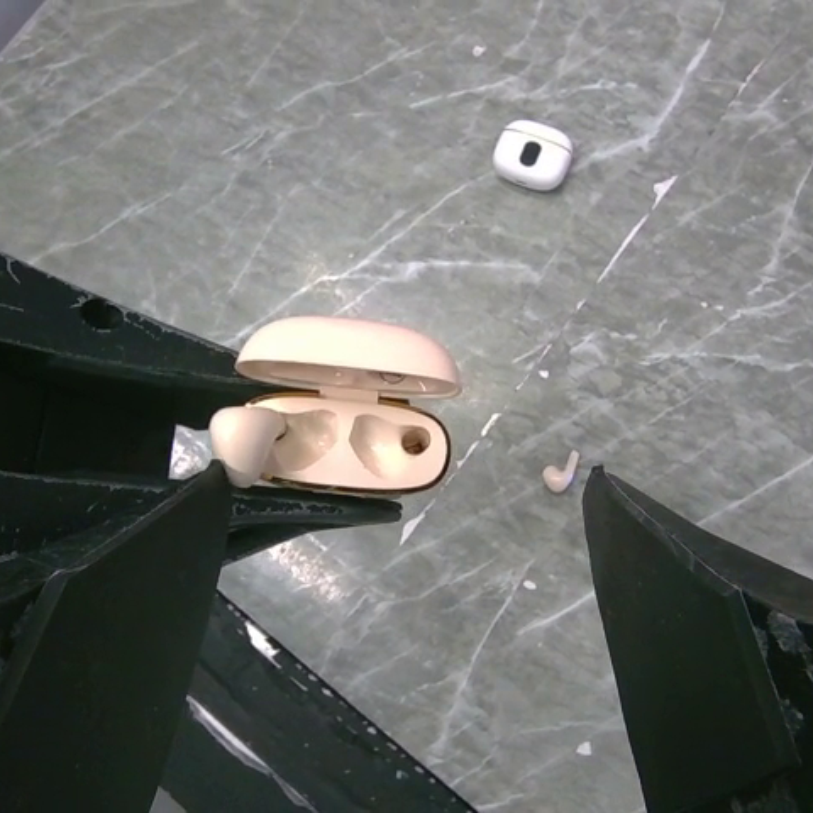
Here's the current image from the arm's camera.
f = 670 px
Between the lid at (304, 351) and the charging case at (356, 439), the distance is 2.8 cm.
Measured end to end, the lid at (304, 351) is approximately 4.8 cm.
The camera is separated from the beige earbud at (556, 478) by 43.9 cm.
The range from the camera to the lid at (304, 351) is 15.0 cm.
